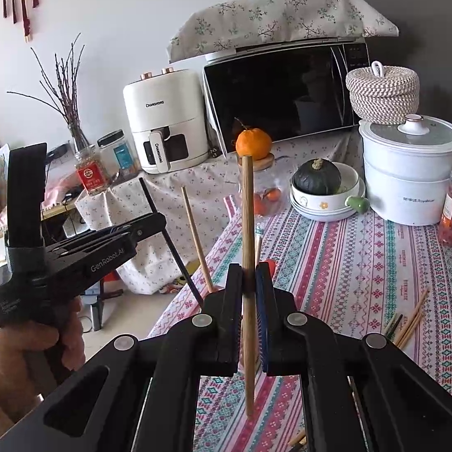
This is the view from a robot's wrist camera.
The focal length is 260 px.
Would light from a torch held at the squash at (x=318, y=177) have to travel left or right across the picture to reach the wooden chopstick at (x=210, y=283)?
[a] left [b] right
[a] left
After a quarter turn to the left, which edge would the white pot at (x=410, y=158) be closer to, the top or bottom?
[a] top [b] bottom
[a] top
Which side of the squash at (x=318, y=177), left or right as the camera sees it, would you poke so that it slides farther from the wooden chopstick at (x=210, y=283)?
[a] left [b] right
[a] left
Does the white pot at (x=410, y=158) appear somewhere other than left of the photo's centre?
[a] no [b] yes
[b] yes
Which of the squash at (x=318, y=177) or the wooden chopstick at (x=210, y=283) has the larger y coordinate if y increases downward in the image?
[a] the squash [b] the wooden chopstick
[b] the wooden chopstick
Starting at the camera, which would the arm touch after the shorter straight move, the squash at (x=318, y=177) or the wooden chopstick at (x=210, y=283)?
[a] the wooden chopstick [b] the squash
[a] the wooden chopstick
